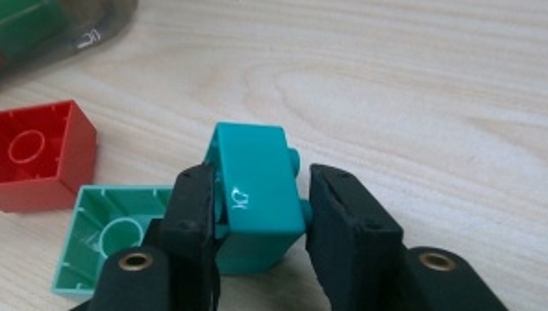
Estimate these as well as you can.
**Question:** How far back from the lens is the spot at pixel [36, 45]?
**Answer:** Looking through the camera, the spot at pixel [36, 45] is about 162 millimetres away.

**Question:** i need the depth for the turquoise plastic brick seen at [256, 193]
**Answer:** Looking through the camera, the turquoise plastic brick seen at [256, 193] is about 90 millimetres away.

**Question:** Is the spot at pixel [132, 254] more remote from the camera than the spot at pixel [380, 160]?
**Answer:** nope

**Question:** Tell me the distance from the viewpoint to the spot at pixel [30, 195].
**Answer:** The spot at pixel [30, 195] appears at a camera distance of 123 millimetres.

**Question:** The turquoise plastic brick seen at [256, 193] is how far from the spot at pixel [30, 195]?
**Answer:** The spot at pixel [30, 195] and the turquoise plastic brick seen at [256, 193] sit about 82 millimetres from each other.

**Question:** What's the camera's distance to the spot at pixel [223, 254]?
**Answer:** Looking through the camera, the spot at pixel [223, 254] is about 91 millimetres away.

**Question:** What distance separates the spot at pixel [313, 204] from the camera?
**Answer:** The camera is separated from the spot at pixel [313, 204] by 95 millimetres.

